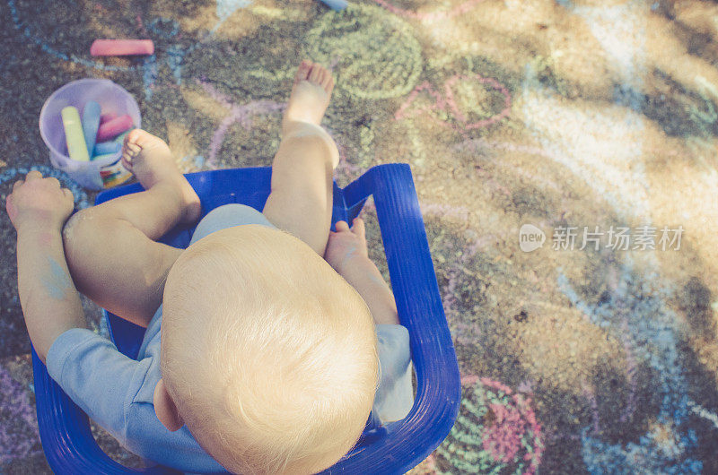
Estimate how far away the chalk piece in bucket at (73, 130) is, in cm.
100.7
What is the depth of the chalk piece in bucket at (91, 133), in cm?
103.8
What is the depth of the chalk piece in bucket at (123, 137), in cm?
106.7
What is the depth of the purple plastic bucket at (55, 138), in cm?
104.4
